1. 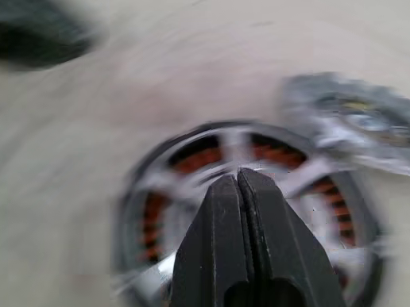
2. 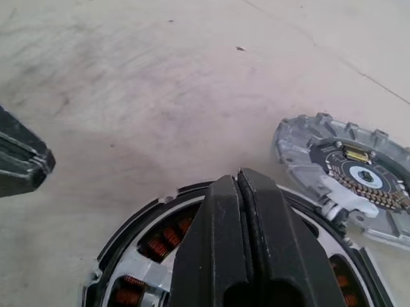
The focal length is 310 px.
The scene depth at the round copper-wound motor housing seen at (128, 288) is 9.6cm.
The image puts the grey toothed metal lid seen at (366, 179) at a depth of 13.2cm.
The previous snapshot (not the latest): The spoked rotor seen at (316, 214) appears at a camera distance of 11.0cm.
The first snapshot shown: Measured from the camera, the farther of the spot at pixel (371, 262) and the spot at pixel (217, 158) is the spot at pixel (217, 158).
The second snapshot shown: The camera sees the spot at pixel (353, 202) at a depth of 11.4cm.
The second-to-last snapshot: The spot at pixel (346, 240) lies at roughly 10.2cm from the camera.
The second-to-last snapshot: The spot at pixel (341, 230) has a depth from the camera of 10.5cm.
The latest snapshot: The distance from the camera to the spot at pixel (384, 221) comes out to 11.4cm.
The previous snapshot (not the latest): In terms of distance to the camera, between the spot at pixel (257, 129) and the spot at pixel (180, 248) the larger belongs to the spot at pixel (257, 129).
